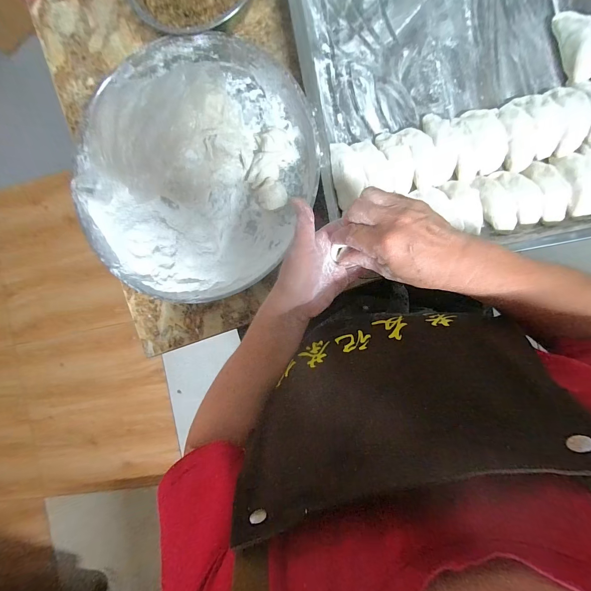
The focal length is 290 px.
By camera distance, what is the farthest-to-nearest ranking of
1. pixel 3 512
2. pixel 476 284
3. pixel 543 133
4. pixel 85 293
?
pixel 3 512 > pixel 85 293 > pixel 543 133 > pixel 476 284

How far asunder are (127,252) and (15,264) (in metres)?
0.966

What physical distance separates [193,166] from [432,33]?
39.8cm

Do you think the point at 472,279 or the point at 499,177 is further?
the point at 499,177

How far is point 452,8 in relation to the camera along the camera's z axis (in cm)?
41.9

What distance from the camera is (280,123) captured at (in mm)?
458

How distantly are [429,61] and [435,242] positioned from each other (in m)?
0.340

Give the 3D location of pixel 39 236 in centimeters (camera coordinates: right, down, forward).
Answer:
(-95.4, -22.0, 103.5)

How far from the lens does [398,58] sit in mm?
430

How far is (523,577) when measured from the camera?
136mm

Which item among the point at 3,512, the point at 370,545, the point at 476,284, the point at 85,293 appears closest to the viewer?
the point at 370,545

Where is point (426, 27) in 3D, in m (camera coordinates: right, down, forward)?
(0.190, -0.391, 0.425)

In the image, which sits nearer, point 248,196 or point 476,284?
point 476,284

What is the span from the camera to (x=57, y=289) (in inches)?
41.67

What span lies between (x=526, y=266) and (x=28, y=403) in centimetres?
159.7

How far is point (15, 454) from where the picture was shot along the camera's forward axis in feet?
3.765

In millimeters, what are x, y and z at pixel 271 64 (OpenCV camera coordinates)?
(-36, -334, 413)

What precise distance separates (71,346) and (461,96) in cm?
136.7

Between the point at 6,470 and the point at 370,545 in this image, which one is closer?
the point at 370,545

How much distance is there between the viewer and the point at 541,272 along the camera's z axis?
0.274m

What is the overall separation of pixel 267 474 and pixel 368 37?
1.912ft

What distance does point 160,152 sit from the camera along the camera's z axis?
1.296 feet

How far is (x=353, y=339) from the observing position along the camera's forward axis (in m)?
0.320
